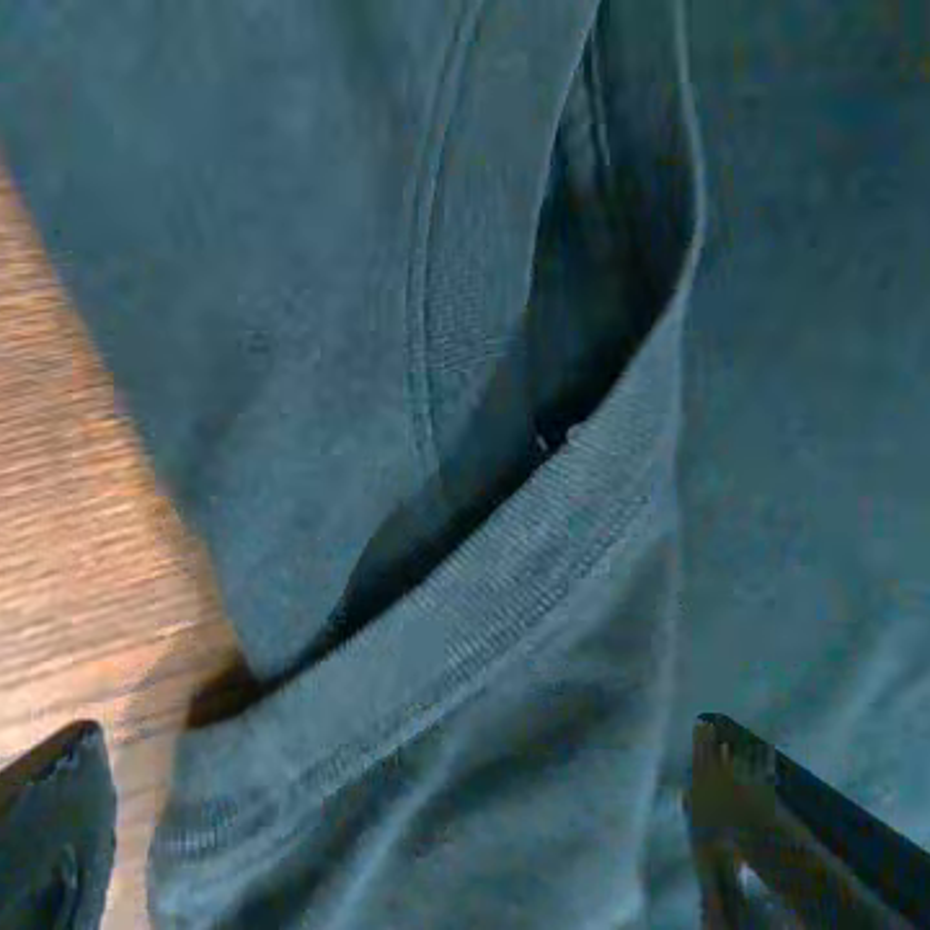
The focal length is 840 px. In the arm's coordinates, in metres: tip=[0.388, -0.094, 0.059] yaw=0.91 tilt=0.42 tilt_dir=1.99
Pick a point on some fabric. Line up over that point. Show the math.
Fabric: at (365, 192)
Going straight down, the gripper lands at: (328, 610)
Error right in the picture ≈ 0.006 m
Error up in the picture ≈ 0.078 m
Picture right, in the arm's axes = (cos(yaw), sin(yaw)) = (cos(0.91), sin(0.91)) = (0.614, 0.790)
Picture up, in the arm's axes = (-sin(yaw), cos(yaw)) = (-0.790, 0.614)
Move = error right × picture right + error up × picture up = 0.006 × (0.614, 0.790) + 0.078 × (-0.790, 0.614) = (-0.058, 0.053) m
New position = tip + move = (0.388, -0.094) + (-0.058, 0.053) = (0.330, -0.041) m
Length of the move = √((-0.058)² + 0.053²) = 0.079 m
Lined up before the move (within 0.02 m)? 0.079 ≥ 0.02, so no
